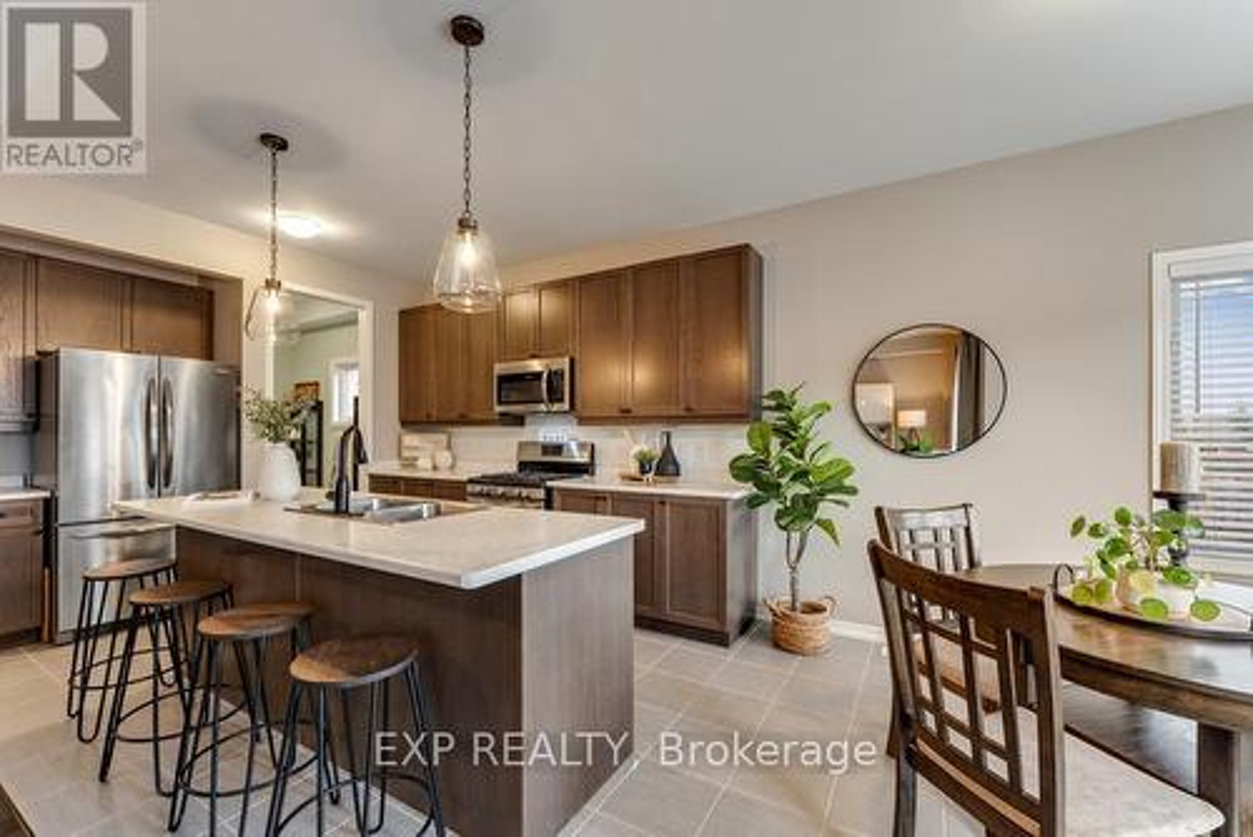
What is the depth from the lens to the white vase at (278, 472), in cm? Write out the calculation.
Edge pixels: (279, 442), (279, 501)
Physical span across the view ~ 29.8 cm
Span in pixels = 501 - 442 = 59 px
Focal length ~ 530 px
Depth = focal length * physical span / span in pixels = 530 * 29.8 / 59 = 267.7 cm
